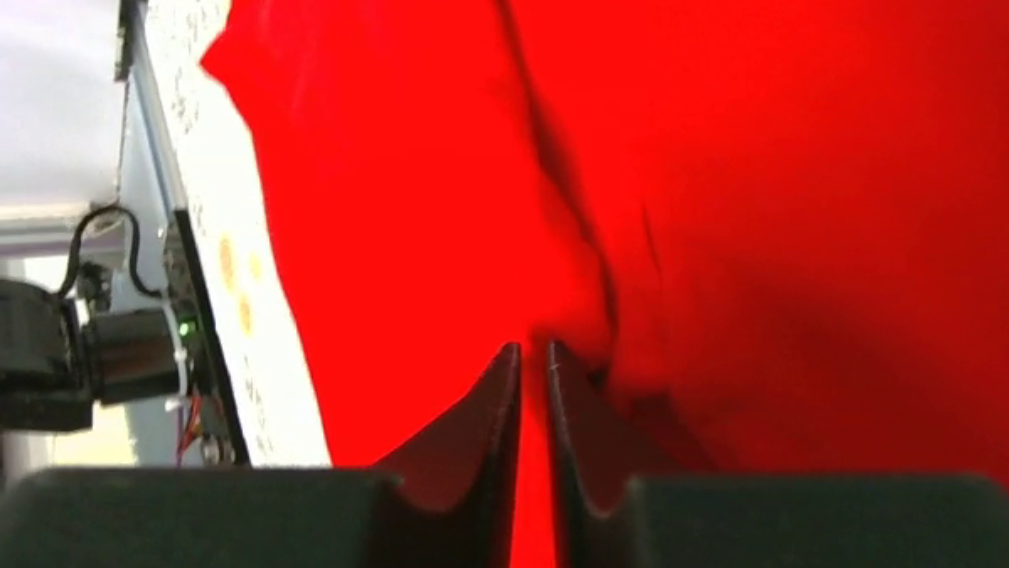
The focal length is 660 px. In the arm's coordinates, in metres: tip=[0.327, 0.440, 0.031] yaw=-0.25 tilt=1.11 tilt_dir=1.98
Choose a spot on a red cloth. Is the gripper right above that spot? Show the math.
Red cloth: pixel (802, 64)
Spot straight below the gripper: (533, 355)
Offset right in the picture ≈ 0.059 m
Offset up in the picture ≈ 0.054 m
Picture right, in the arm's axes = (cos(yaw), sin(yaw)) = (cos(-0.25), sin(-0.25)) = (0.969, -0.247)
Picture up, in the arm's axes = (-sin(yaw), cos(yaw)) = (0.247, 0.969)
Move = offset right × picture right + offset up × picture up = 0.059 × (0.969, -0.247) + 0.054 × (0.247, 0.969) = (0.071, 0.038) m
New position = tip + move = (0.327, 0.440) + (0.071, 0.038) = (0.398, 0.478) m
Length of the move = √(0.071² + 0.038²) = 0.081 m
Lined up (within 0.02 m)? 0.081 ≥ 0.02, so no
